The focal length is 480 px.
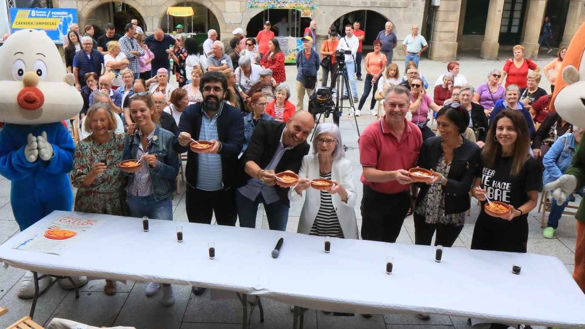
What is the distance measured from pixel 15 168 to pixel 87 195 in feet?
1.87

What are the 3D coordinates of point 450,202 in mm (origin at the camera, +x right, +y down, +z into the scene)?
(1246, 304, 3773)

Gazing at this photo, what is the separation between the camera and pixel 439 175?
11.7 feet

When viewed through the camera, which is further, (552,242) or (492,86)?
(492,86)

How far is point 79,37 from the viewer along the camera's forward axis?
1206 centimetres

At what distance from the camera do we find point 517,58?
9157mm

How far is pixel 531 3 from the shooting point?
18908 mm

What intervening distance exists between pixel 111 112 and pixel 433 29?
1709 cm

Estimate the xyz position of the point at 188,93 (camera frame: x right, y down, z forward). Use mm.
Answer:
(-1547, -1063, 7351)

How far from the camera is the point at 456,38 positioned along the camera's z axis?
2041cm

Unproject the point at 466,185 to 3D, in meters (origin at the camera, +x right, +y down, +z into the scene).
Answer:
(1.35, 0.17, 3.70)

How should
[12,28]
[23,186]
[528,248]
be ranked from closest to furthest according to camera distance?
[23,186], [528,248], [12,28]

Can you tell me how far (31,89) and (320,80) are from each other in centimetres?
972

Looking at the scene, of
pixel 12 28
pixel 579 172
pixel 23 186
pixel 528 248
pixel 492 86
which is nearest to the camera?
pixel 579 172

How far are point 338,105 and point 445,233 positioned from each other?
208 inches

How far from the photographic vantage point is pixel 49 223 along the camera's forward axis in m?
3.91

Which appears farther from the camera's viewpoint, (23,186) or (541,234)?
(541,234)

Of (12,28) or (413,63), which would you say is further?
(12,28)

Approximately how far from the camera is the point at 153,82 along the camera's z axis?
7.71 m

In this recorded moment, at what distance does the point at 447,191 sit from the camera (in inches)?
147

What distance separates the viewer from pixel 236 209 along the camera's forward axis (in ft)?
14.5

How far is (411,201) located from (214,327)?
194 centimetres

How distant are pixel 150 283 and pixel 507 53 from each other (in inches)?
826
